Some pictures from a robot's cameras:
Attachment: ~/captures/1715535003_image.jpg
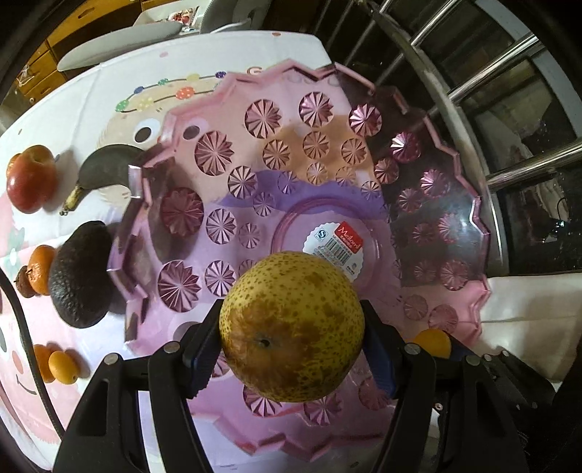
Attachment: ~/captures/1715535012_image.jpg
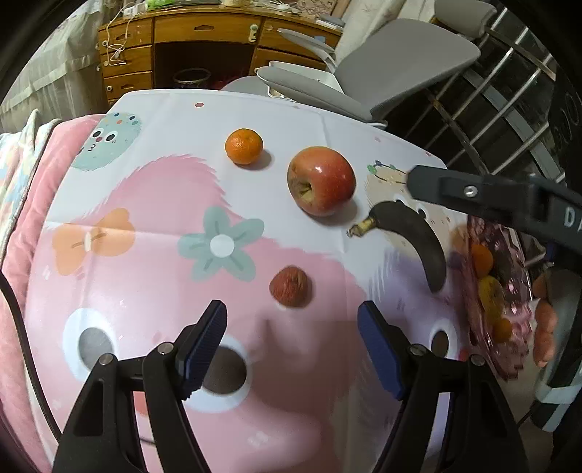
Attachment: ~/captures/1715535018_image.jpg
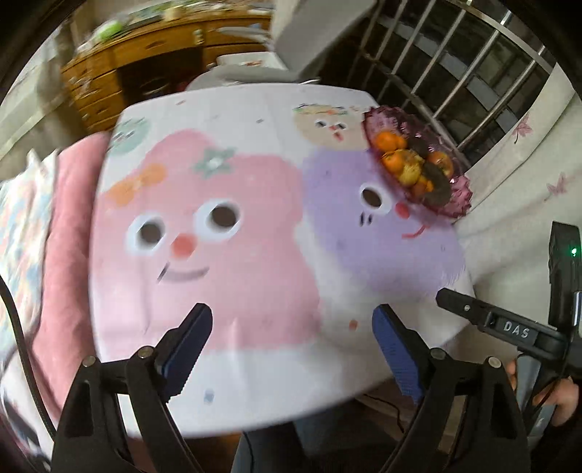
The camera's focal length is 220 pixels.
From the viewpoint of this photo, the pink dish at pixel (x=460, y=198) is 35.2 centimetres away.
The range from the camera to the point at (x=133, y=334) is 22.7 centimetres.
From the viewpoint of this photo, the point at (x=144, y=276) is 25.7 centimetres away.
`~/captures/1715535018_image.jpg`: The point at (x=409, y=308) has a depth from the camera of 30.7 centimetres.
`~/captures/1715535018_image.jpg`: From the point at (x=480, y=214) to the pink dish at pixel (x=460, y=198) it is 5.5 centimetres.
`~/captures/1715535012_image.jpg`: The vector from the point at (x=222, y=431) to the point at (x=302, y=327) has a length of 11.3 centimetres.
